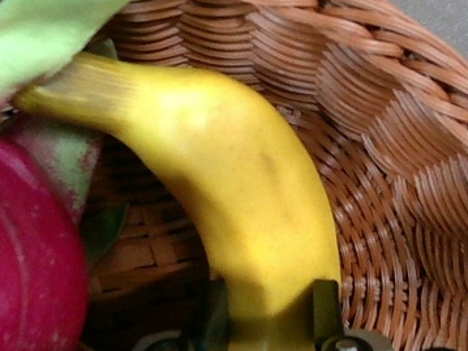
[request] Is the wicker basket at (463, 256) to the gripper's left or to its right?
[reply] Confirmed: right.
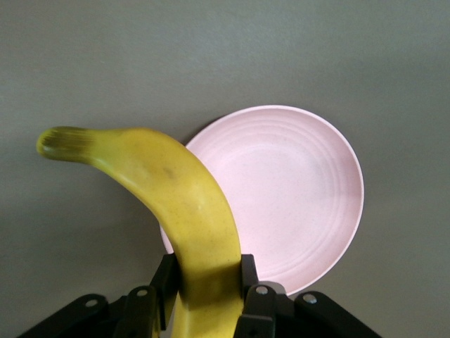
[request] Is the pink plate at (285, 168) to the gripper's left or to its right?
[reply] Confirmed: right.
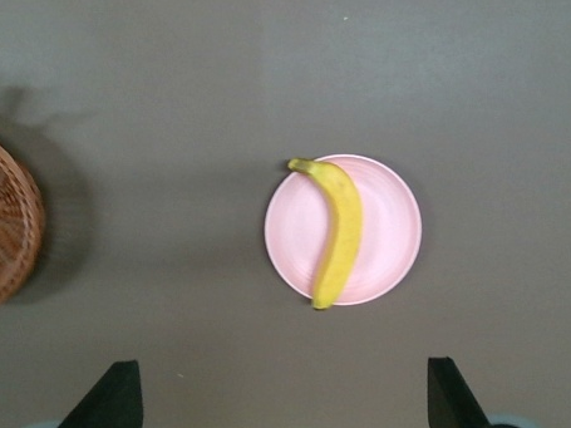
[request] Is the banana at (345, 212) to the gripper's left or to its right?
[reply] Confirmed: right.
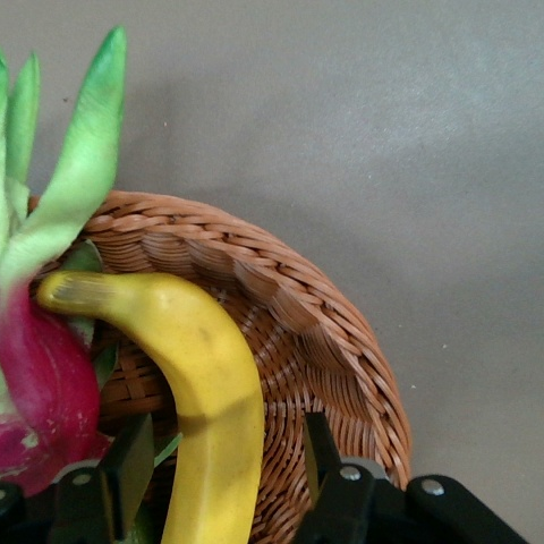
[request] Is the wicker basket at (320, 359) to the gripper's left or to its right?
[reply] Confirmed: right.
